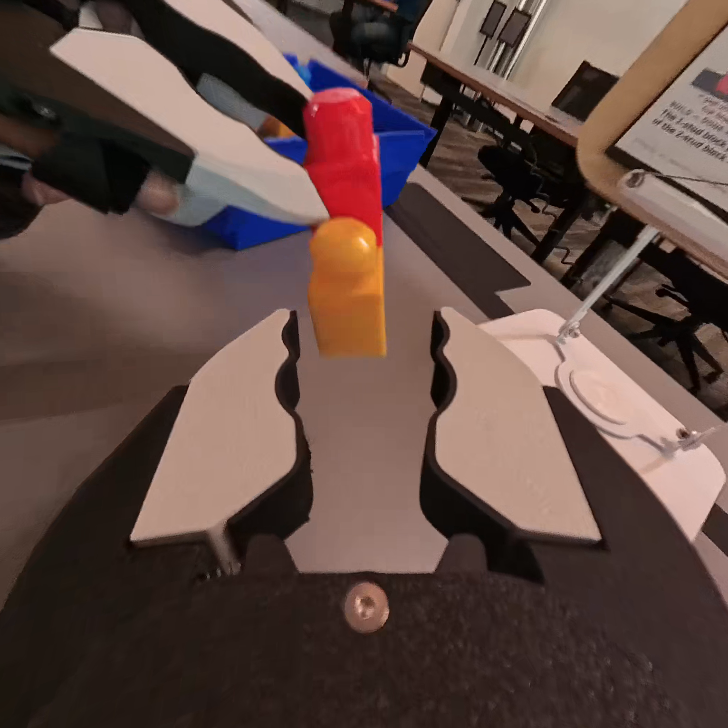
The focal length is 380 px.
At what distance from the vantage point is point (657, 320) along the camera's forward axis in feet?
6.63

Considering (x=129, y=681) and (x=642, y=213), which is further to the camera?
(x=642, y=213)

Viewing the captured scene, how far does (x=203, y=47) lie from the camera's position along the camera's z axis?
0.440 feet

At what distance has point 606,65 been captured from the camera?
3.57 metres

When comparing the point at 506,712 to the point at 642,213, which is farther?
the point at 642,213

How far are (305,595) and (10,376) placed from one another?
0.23 m

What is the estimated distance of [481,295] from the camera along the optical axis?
42.7 cm

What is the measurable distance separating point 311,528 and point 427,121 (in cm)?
484.9

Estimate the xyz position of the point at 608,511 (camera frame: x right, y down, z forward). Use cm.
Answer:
(4.2, 2.4, 6.7)

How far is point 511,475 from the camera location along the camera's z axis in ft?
0.24

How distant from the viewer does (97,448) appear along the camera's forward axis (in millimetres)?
193

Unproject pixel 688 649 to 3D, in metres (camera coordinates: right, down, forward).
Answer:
(0.042, 0.036, 0.051)

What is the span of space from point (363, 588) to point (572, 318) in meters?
0.40

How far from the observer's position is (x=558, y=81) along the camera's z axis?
3925mm

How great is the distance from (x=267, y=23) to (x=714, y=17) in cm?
84.4

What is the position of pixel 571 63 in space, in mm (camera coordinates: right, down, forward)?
(2211, -3201, 3796)

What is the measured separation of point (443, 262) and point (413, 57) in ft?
18.19

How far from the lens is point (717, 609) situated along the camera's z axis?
2.17 inches

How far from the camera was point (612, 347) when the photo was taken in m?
0.45

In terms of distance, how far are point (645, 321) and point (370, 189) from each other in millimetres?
2831
